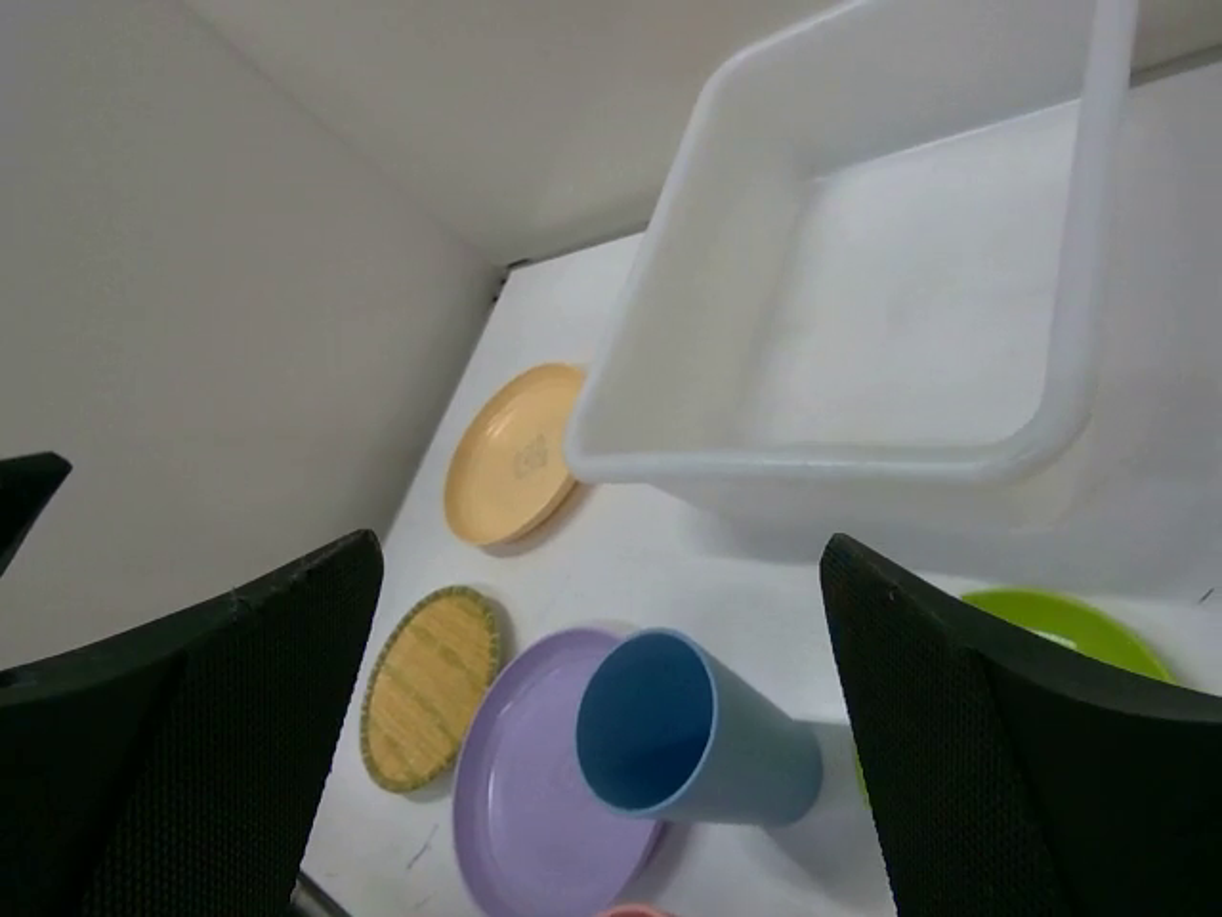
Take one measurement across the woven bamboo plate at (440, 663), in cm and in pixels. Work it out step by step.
True size ≈ 17.8 cm
Edges: (380, 783), (474, 591)
Size in the image = √((474 - 380)² + (783 - 591)²) = 214 px
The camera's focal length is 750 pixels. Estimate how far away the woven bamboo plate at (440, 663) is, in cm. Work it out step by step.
Distance from the camera = focal length × true size / size in the image = 750 × 17.8 / 214 = 62.4 cm
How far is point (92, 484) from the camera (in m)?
0.72
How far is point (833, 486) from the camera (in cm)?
36.1
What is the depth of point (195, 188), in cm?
78.0
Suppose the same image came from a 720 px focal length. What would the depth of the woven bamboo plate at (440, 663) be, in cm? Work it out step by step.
Distance from the camera = focal length × true size / size in the image = 720 × 17.8 / 214 = 59.9 cm
